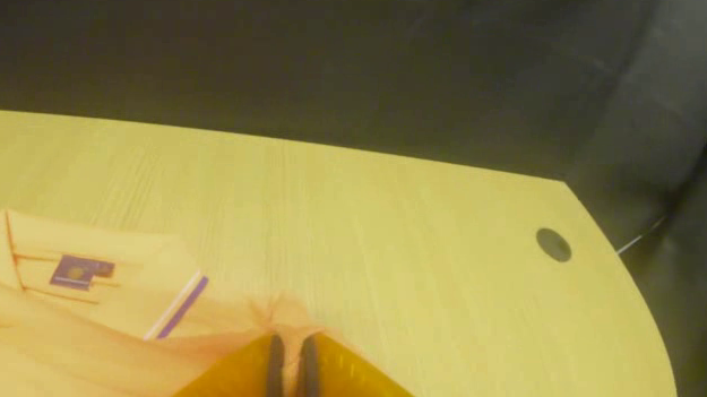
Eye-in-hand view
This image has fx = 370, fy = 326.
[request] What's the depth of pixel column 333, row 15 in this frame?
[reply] The depth is 290 millimetres.
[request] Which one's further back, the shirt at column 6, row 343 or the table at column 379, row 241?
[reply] I'd go with the table.
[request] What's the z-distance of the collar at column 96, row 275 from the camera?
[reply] Estimated at 182 millimetres.
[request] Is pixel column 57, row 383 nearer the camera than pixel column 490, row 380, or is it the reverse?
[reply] Closer: pixel column 57, row 383
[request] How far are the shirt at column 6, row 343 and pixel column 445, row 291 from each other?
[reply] Somewhere around 310 millimetres.
